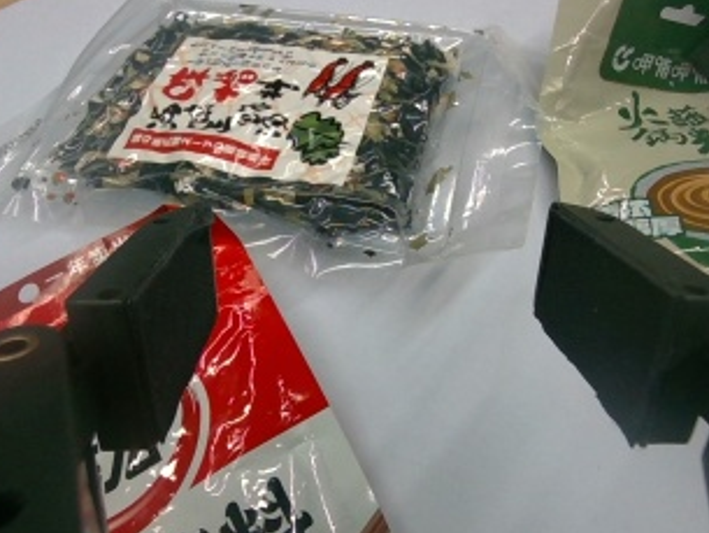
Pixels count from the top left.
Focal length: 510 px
Estimate depth: the surface at column 426, row 331. Answer in cm. A rough figure will do.

Approx. 20 cm

At what distance from the camera does the surface at column 519, row 366 appear in cm? A rough figure will do.

Approx. 19 cm

Depth-wise, which is further back, the surface at column 449, row 50 or the surface at column 324, row 371?

The surface at column 449, row 50

Please tell me the depth of the surface at column 542, row 131 as seen from the camera. Answer in cm. A rough figure will do.

Approx. 25 cm

From where this photo was taken, how far away is the surface at column 363, row 147 in cm? A rough figure will do.

Approx. 23 cm

Has the surface at column 129, row 303 got more than 20 cm of space between it and the camera?

No

